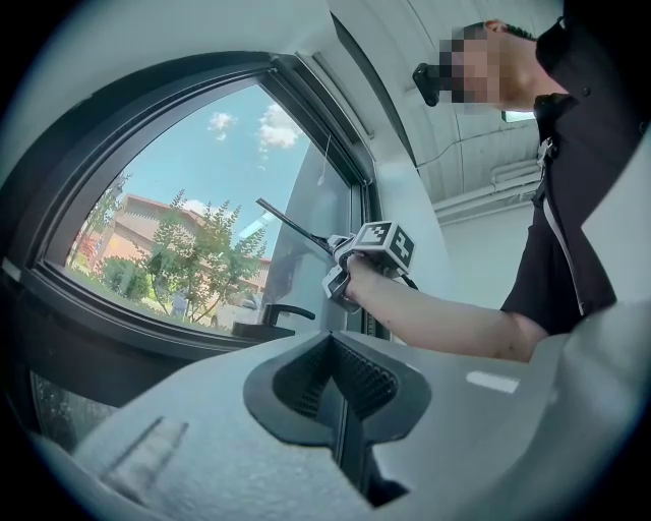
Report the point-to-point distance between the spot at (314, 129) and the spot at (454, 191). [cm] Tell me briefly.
That's roughly 232.8 centimetres.
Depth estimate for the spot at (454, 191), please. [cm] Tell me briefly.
179.6 centimetres.
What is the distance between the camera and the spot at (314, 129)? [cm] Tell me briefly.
Approximately 51.9 centimetres.
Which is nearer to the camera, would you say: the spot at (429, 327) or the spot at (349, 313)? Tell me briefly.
the spot at (429, 327)
